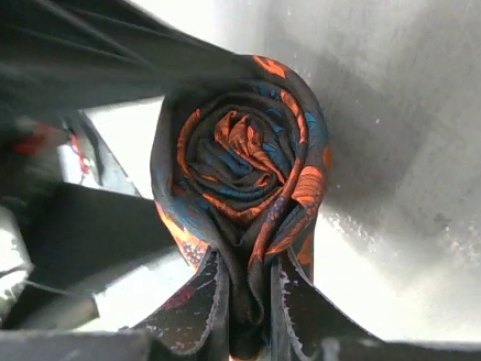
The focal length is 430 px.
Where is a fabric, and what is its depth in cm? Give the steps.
Location: (240, 153)
Edge pixels: (180, 248), (328, 174)
Apparent size = √((328 − 180)² + (248 − 174)²) = 165 px
Actual size ≈ 5.3 cm
Distance = focal length × actual size / apparent size = 430 × 5.3 / 165 = 13.8 cm
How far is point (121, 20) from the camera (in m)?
0.145
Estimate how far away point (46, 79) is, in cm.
11.7
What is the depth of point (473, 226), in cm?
13.2
